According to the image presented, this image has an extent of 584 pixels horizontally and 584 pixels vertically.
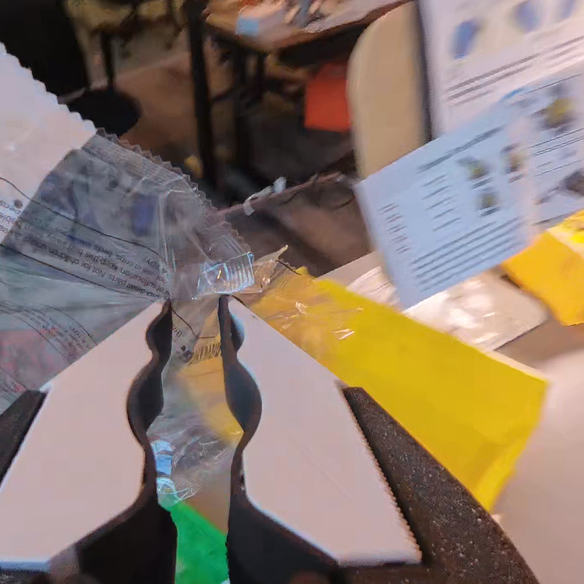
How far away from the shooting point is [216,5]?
6.718ft

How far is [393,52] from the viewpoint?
1.320ft

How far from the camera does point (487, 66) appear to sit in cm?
45.3

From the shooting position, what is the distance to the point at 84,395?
0.279 feet

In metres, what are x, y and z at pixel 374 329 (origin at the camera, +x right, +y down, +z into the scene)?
(0.087, 0.052, 0.538)

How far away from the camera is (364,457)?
81 mm

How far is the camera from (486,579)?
0.063 meters

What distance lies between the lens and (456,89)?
0.437 m

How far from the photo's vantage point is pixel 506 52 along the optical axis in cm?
46.2

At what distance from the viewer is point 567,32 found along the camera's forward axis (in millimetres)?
496
